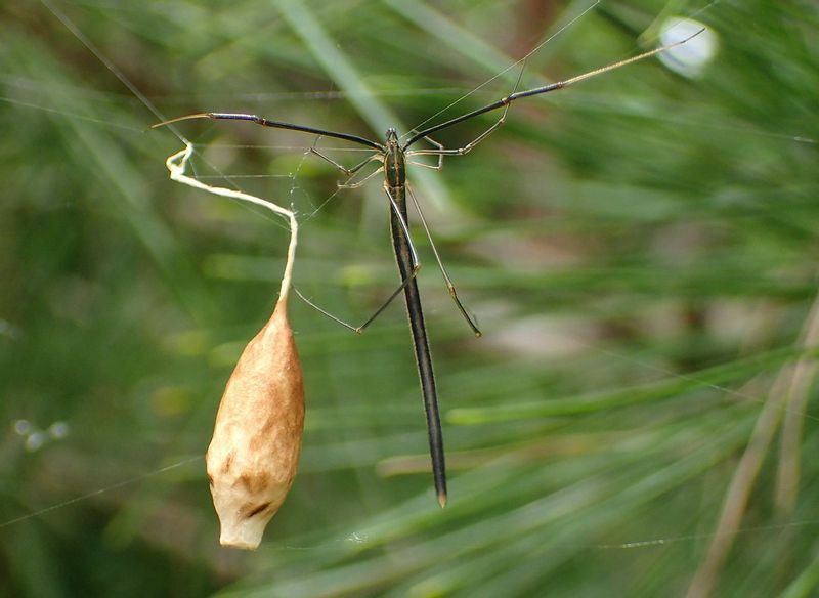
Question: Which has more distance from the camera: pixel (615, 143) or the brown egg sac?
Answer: pixel (615, 143)

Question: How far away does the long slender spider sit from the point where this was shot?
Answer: 9.4 cm

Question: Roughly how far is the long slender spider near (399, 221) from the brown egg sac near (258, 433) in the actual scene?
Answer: 2.2 cm

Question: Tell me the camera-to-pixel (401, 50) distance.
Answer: 13.2 cm

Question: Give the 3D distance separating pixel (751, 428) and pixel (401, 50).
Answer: 5.3 cm

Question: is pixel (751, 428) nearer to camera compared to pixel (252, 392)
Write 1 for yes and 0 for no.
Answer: 0

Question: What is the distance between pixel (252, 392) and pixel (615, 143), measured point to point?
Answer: 5.1 cm

